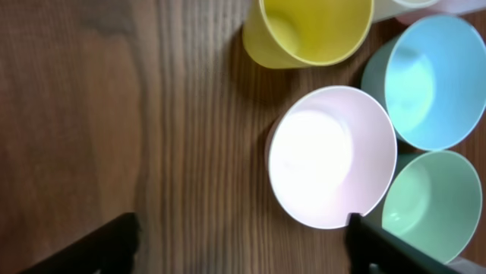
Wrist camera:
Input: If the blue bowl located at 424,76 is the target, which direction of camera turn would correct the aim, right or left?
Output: Right.
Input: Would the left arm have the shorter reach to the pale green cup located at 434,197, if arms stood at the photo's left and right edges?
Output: No.
